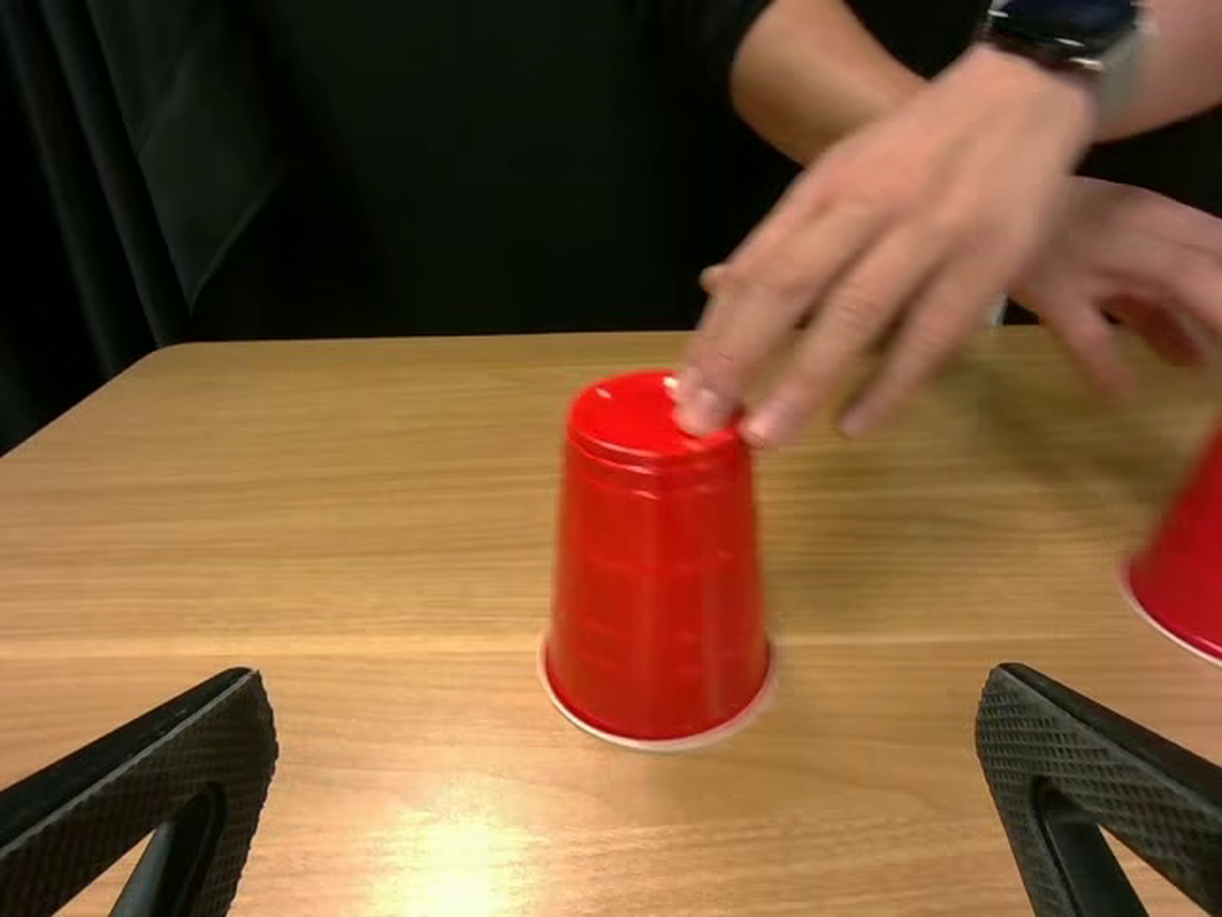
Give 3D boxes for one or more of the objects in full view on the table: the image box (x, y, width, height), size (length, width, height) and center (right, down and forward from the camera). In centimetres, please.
- red plastic cup: [542, 371, 231, 380]; [7.0, 6.4, 11.3]; [1.5, 4.2, 26.4] cm

